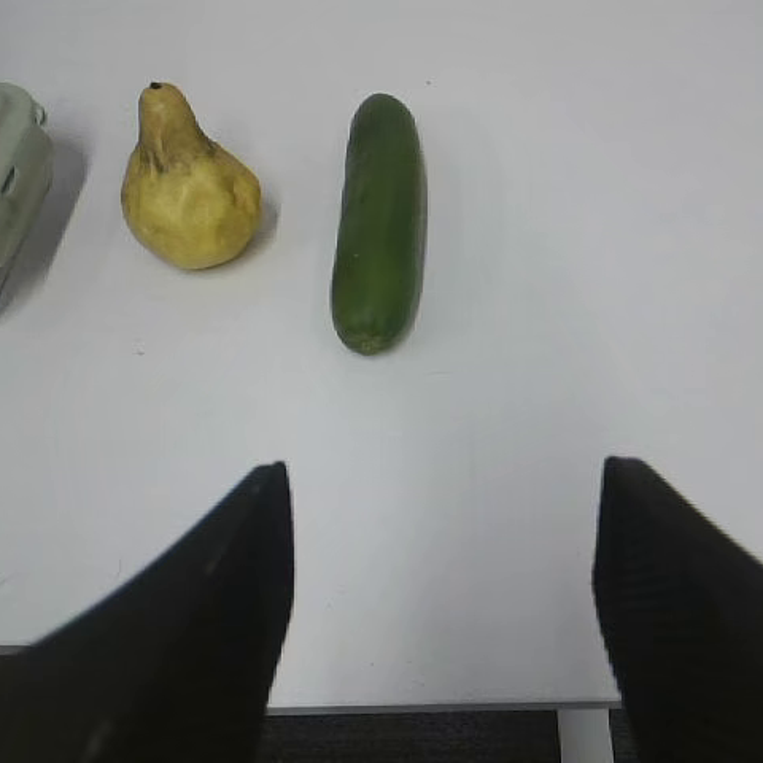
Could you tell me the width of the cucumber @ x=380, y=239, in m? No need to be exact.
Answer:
About 0.05 meters
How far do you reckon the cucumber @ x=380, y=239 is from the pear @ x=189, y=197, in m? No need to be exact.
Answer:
About 0.09 meters
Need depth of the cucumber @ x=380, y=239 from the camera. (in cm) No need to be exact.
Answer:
About 39 centimeters
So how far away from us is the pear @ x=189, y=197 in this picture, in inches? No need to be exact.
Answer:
About 15 inches
